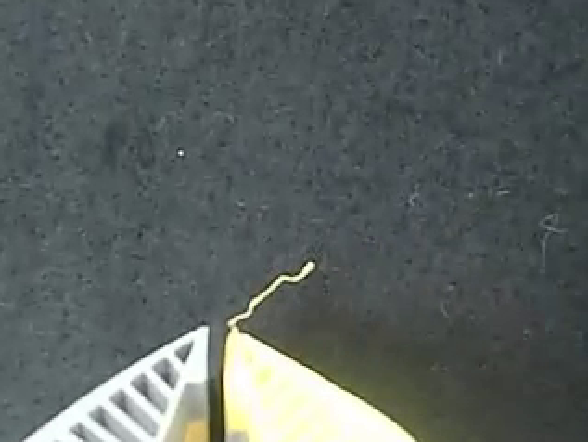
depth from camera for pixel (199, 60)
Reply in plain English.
Pixel (199, 60) sits about 160 mm away.
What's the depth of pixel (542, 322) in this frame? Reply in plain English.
Around 154 mm.
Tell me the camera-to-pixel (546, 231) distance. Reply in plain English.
That's 156 mm.
